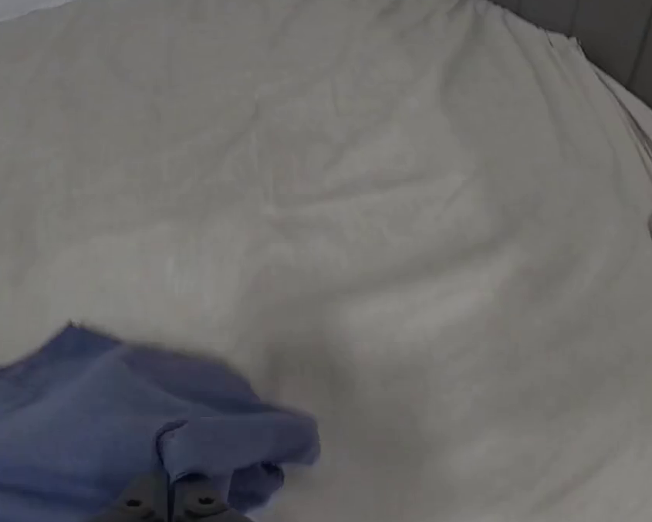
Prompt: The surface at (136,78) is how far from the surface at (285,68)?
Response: 6.9 inches

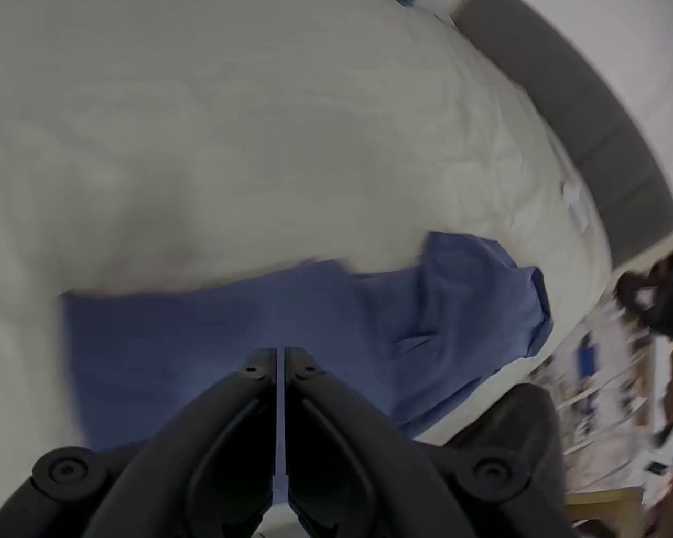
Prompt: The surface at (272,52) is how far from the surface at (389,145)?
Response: 7.2 inches

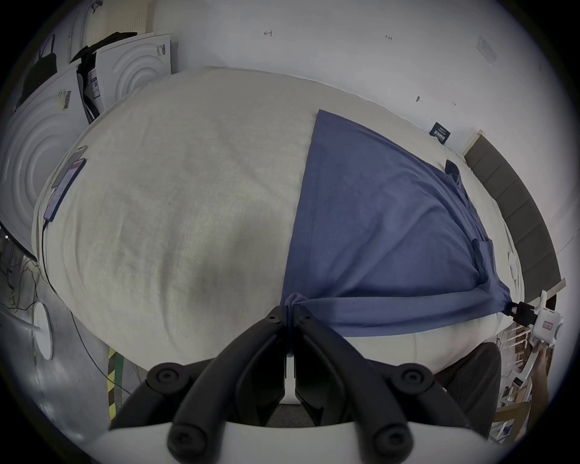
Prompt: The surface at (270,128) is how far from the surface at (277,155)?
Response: 3.2 inches

